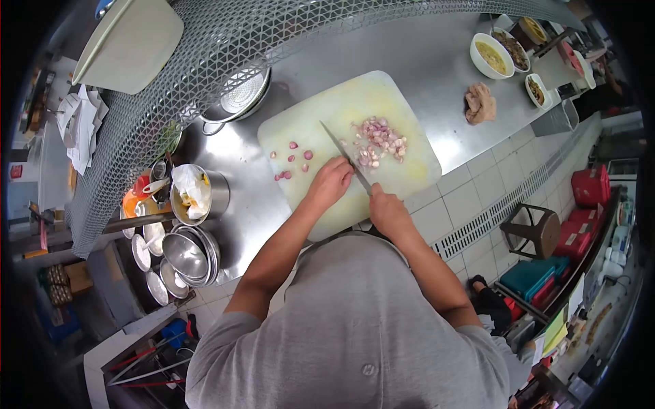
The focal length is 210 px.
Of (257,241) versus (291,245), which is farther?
(257,241)

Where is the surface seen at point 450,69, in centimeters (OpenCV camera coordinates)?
(38.5, -43.4, 50.3)

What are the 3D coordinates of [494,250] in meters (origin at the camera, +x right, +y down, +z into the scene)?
(1.307, 0.393, 1.288)

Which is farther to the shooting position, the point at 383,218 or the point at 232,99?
the point at 232,99

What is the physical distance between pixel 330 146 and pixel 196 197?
0.37 meters

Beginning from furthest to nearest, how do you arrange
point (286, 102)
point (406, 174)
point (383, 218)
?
point (286, 102) → point (406, 174) → point (383, 218)

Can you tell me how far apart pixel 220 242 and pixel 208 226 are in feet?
0.20

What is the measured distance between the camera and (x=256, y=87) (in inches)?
19.20

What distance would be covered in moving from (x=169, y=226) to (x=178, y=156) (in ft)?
0.78

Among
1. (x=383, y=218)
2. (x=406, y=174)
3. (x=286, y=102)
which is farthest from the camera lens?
(x=286, y=102)

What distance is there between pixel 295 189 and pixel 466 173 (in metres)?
1.33

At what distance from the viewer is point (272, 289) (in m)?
0.39

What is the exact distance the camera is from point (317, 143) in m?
0.50

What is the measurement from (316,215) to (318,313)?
0.24 meters

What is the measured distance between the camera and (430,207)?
132.4 centimetres

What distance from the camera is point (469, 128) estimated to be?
50.0 centimetres

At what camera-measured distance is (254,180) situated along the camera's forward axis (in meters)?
0.55

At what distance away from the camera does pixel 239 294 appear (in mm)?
338

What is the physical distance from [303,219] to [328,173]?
0.351 ft

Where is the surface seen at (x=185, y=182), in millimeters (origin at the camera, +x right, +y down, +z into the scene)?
(-379, -50, 446)

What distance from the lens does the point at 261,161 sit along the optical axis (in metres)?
0.54

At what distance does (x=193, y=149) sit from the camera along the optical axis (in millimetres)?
553

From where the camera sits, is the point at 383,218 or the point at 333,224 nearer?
the point at 383,218
